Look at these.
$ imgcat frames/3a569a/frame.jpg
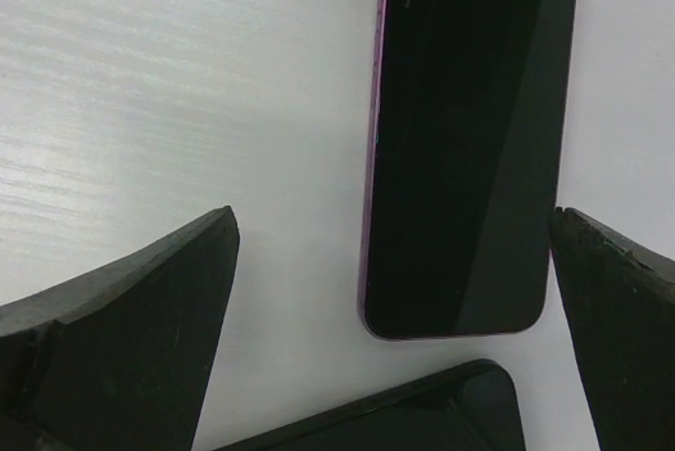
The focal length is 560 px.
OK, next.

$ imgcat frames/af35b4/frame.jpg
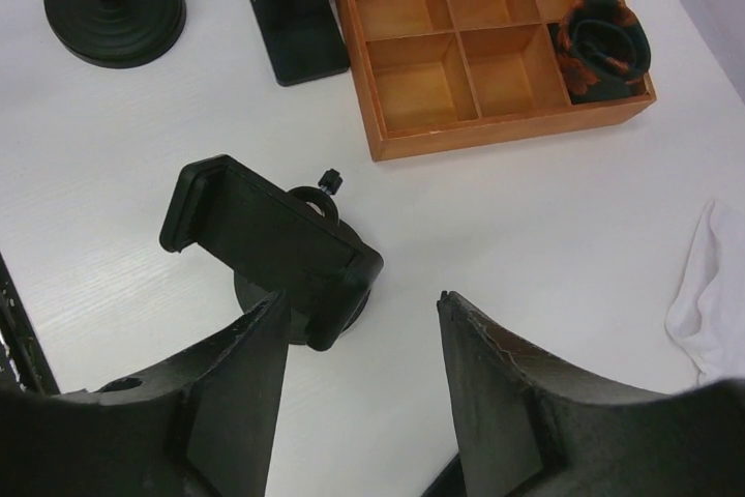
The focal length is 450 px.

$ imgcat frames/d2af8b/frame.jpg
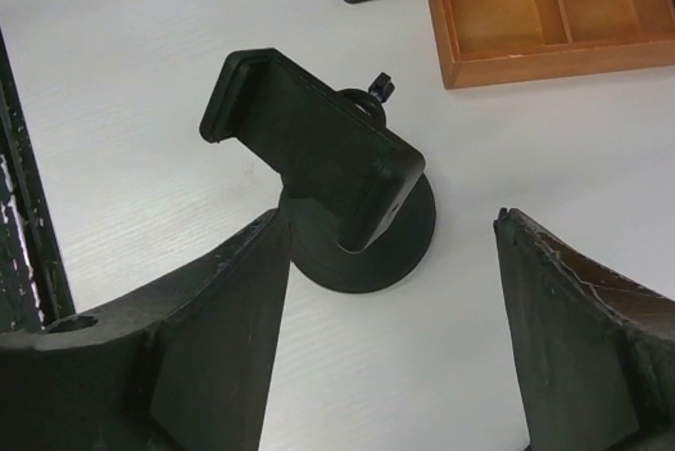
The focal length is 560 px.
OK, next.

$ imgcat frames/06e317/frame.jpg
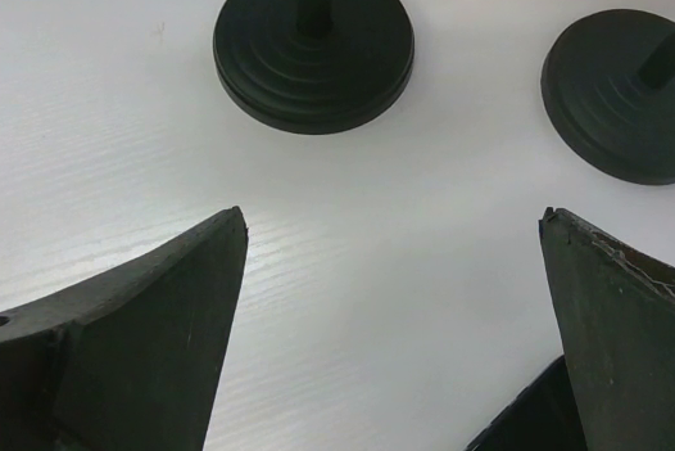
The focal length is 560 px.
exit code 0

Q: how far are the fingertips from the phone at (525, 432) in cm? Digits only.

14

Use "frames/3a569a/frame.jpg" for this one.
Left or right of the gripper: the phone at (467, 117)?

right

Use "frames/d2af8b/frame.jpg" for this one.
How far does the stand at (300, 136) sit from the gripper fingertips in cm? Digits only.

6

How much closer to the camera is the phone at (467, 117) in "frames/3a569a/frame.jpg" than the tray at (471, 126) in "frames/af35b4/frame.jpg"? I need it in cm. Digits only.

18

